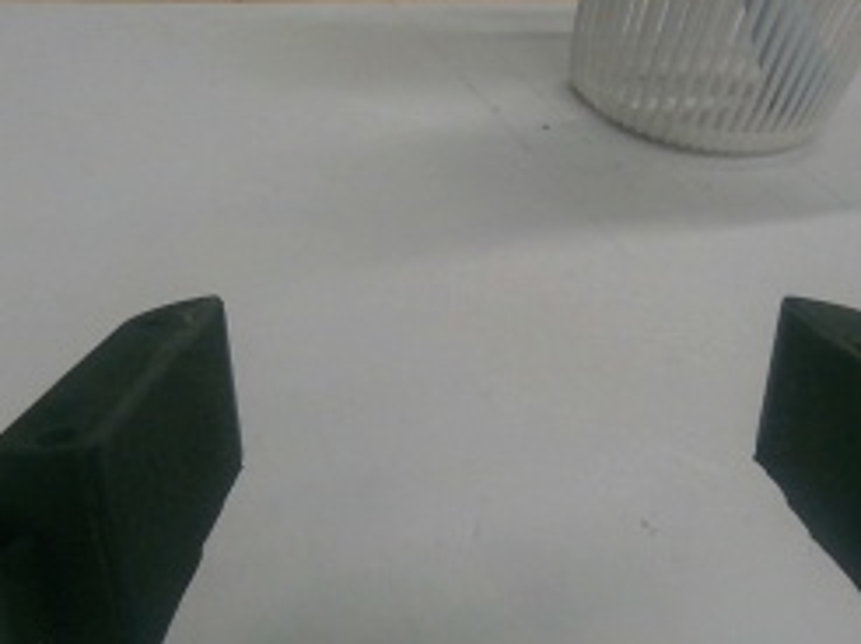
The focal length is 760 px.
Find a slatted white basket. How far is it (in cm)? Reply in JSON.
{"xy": [715, 57], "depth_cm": 29.6}
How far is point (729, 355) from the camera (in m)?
0.238
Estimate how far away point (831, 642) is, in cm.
17.2
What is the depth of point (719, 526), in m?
0.189
